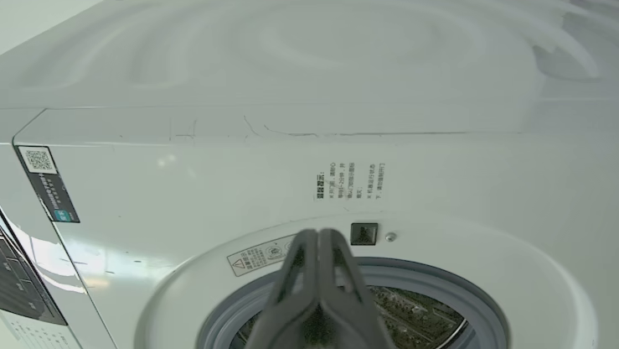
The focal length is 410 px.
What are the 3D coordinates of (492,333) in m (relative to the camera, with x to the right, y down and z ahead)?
(0.191, 0.165, 0.416)

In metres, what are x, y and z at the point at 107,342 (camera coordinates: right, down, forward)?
(-0.205, 0.169, 0.405)

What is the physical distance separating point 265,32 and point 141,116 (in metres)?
0.238

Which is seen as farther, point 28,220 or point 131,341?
point 131,341

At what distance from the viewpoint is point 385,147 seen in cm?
28.0

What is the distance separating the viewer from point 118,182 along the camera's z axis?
29.8 centimetres

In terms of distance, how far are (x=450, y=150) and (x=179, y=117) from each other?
19.1 cm

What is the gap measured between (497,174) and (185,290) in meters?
0.287

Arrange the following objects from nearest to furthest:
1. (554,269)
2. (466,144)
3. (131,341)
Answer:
(466,144) < (554,269) < (131,341)

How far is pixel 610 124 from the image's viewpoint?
0.283m

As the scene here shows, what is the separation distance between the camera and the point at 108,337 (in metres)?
0.400

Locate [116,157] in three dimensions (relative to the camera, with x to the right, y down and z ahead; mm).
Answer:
(-132, -12, 287)

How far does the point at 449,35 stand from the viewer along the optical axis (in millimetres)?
485

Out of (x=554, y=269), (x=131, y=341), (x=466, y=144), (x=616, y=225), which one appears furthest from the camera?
(x=131, y=341)

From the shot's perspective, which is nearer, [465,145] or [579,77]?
[465,145]

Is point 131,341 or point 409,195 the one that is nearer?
point 409,195

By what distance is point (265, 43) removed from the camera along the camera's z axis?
0.462m

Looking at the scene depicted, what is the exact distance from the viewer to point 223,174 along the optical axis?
0.960 feet

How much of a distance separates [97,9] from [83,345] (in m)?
0.480

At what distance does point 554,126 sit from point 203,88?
26.3 cm

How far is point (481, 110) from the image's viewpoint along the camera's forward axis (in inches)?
11.90

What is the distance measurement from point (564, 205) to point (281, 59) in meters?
0.278

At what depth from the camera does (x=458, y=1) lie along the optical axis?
0.667 m
